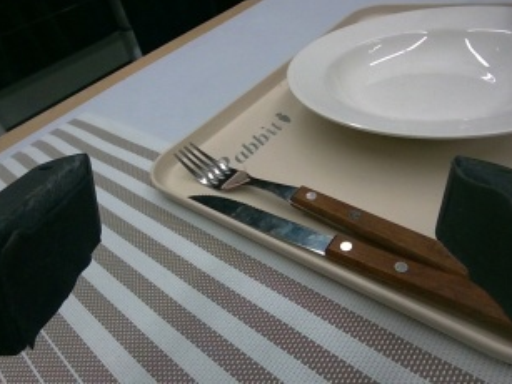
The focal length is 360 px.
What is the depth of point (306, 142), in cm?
27.9
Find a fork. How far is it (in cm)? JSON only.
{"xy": [215, 174], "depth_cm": 26.9}
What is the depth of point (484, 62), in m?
0.300
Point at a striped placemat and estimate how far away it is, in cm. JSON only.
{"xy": [190, 308], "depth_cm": 18.9}
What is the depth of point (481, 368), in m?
0.142
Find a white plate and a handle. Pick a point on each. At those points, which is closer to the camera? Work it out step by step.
White plate: at (461, 70), depth ≈ 31.2 cm
Handle: at (444, 288), depth ≈ 15.4 cm
Compare the depths: 15.4 < 31.2
Closer to the camera: handle
